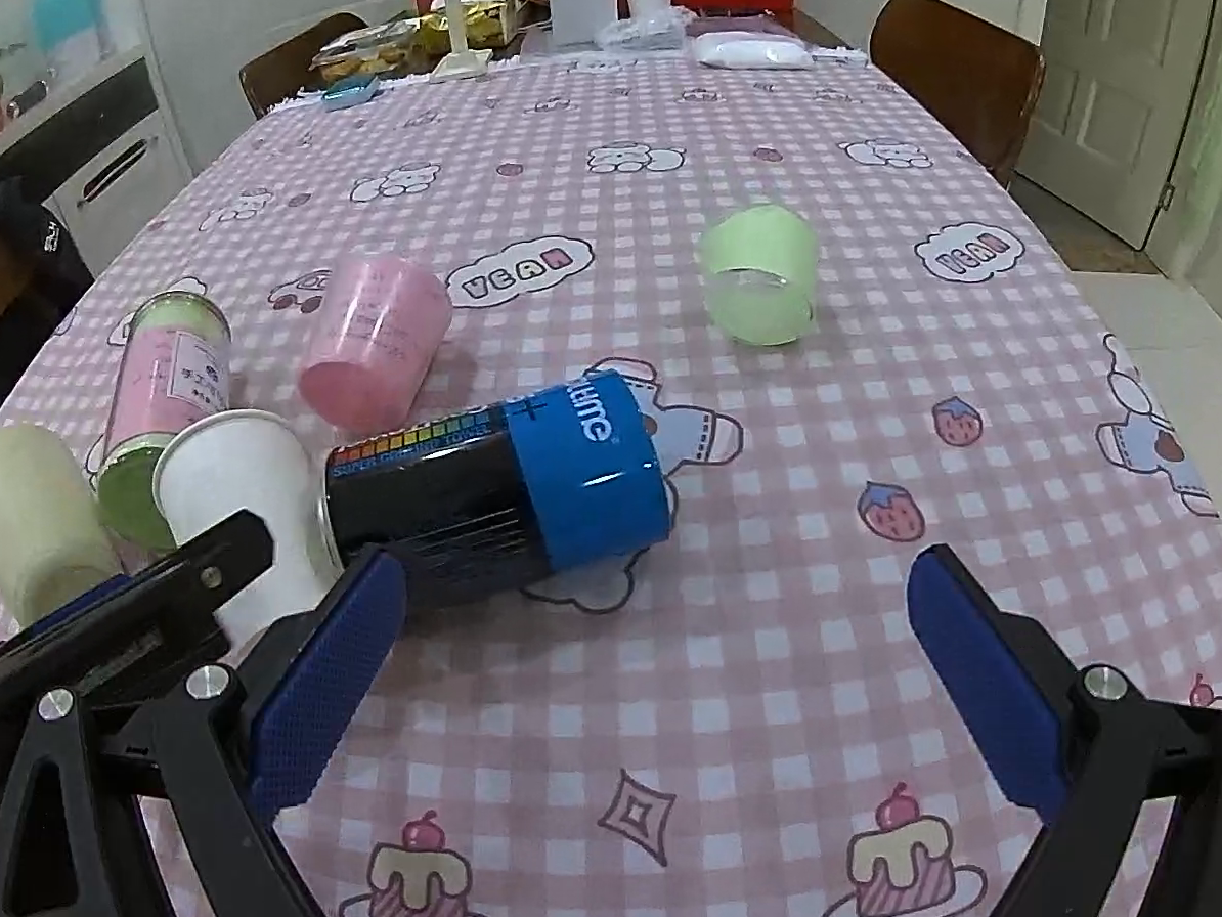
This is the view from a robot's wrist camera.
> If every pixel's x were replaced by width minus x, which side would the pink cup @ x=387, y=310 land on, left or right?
right
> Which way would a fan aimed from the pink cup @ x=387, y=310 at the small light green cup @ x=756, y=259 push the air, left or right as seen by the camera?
right
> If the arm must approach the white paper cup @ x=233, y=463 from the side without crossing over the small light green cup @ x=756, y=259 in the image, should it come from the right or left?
left
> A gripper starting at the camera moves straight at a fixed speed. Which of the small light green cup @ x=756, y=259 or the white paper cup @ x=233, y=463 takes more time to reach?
the small light green cup
